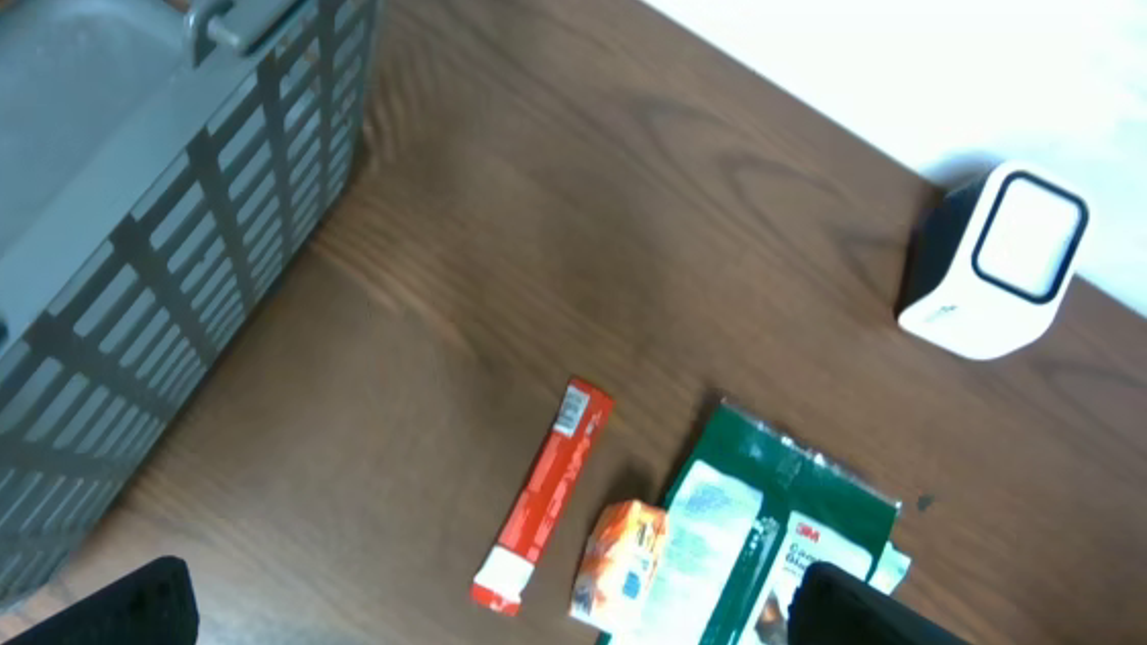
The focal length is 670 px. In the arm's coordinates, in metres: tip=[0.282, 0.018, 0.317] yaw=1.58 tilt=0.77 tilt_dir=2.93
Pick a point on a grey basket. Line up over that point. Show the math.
Grey basket: at (56, 356)
Spot straight below the gripper: (380, 567)
Offset right in the picture ≈ -0.116 m
Offset up in the picture ≈ 0.065 m
Picture right, in the arm's axes = (cos(yaw), sin(yaw)) = (cos(1.58), sin(1.58)) = (-0.009, 1.000)
Picture up, in the arm's axes = (-sin(yaw), cos(yaw)) = (-1.000, -0.009)
Move = offset right × picture right + offset up × picture up = -0.116 × (-0.009, 1.000) + 0.065 × (-1.000, -0.009) = (-0.064, -0.117) m
New position = tip + move = (0.282, 0.018) + (-0.064, -0.117) = (0.218, -0.099) m
Distance to move = √((-0.064)² + (-0.117)²) = 0.133 m
Already lined up (within 0.02 m)? 0.133 ≥ 0.02, so no
